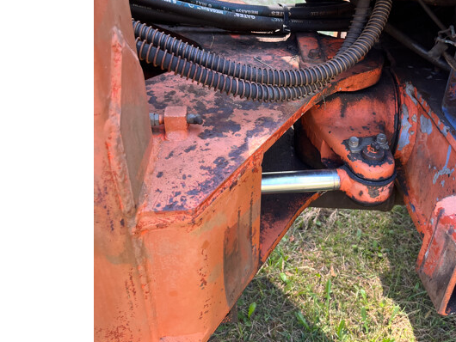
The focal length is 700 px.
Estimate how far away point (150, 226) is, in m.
1.424
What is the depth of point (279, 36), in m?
2.245
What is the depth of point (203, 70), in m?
1.671
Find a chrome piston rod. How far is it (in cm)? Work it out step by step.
Location: (300, 181)
Edge pixels: (261, 183), (340, 180)
Apparent size = sqrt((340 - 261)^2 + (183 - 180)^2) = 79 px
Actual size ≈ 21.5 cm
Depth = focal length * actual size / apparent size = 700 * 21.5 / 79 = 190.5 cm
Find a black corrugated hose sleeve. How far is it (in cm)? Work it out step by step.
Location: (305, 75)
Edge pixels: (138, 38), (386, 18)
Apparent size = sqrt((386 - 138)^2 + (38 - 18)^2) = 249 px
Actual size ≈ 64.5 cm
Depth = focal length * actual size / apparent size = 700 * 64.5 / 249 = 181.3 cm
